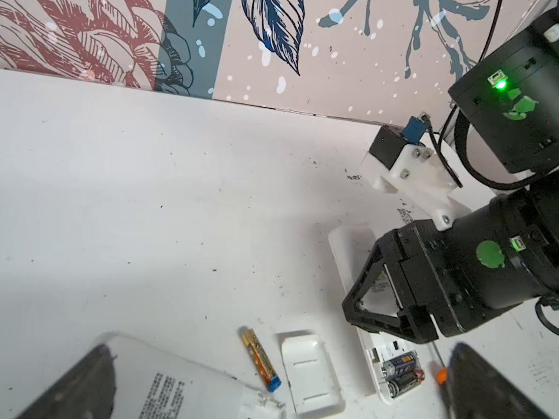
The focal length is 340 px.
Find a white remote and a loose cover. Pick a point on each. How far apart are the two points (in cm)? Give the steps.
White remote: pixel (195, 404), depth: about 21.0 cm
Loose cover: pixel (308, 372), depth: about 26.6 cm
Difference across the image: about 7.5 cm
Depth difference = 26.6 - 21.0 = 5.6 cm
Distance = sqrt(difference across the image^2 + depth difference^2) = sqrt(7.5^2 + 5.6^2) = 9.4 cm
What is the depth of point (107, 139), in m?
0.365
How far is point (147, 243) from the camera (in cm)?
29.6
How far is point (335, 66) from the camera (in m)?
0.599
